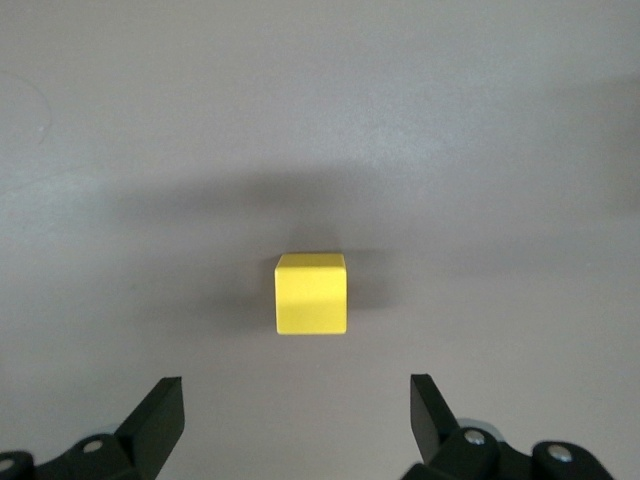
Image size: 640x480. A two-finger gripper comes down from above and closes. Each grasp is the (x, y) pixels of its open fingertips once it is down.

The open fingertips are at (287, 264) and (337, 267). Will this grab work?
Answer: No

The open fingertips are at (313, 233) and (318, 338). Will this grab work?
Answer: Yes

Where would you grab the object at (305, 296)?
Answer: [[267, 288], [358, 287]]

